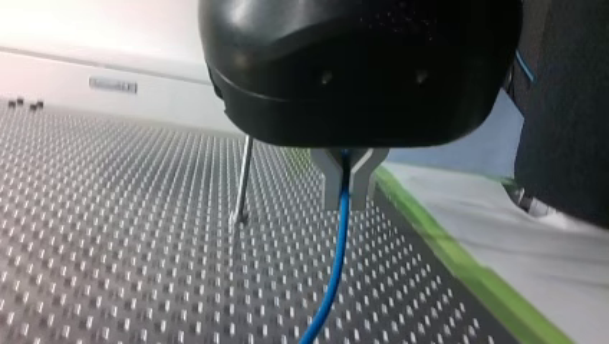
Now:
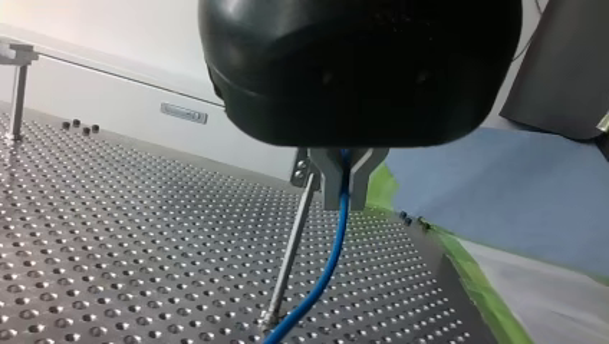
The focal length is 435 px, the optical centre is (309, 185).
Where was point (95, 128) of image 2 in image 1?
[40, 104]
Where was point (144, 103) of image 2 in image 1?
[71, 80]
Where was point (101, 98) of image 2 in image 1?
[25, 79]
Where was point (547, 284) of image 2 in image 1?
[449, 183]
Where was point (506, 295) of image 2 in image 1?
[415, 192]
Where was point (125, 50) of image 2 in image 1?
[39, 29]
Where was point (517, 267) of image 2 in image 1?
[426, 174]
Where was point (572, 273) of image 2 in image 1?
[471, 175]
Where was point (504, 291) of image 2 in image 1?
[414, 190]
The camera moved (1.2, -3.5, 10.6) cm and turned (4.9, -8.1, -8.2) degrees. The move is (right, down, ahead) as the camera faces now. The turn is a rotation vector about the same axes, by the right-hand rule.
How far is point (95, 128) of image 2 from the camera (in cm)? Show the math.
Same point in image 1: (40, 104)
Lens distortion: small
Corrected for the turn = (40, 104) rotated by (-4.9, 8.1, 8.2) degrees = (132, 116)
Disparity in x = 132 - 95 = 37 px
Pixels from centre = 132 - 309 = -177 px
Depth = (focal length * move right - pixels from centre * move ahead) / disparity = (435 * 1.2 - (-177) * 10.6) / 37 = (522 - (-1876.2)) / 37 = 2398.2 / 37 = 64.8 cm
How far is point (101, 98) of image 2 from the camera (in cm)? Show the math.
Same point in image 1: (25, 79)
Lens distortion: small
Corrected for the turn = (25, 79) rotated by (-4.9, 8.1, 8.2) degrees = (123, 92)
Disparity in x = 123 - 101 = 22 px
Pixels from centre = 123 - 309 = -186 px
Depth = (focal length * move right - pixels from centre * move ahead) / disparity = (435 * 1.2 - (-186) * 10.6) / 22 = (522 - (-1971.6)) / 22 = 2493.6 / 22 = 113.3 cm
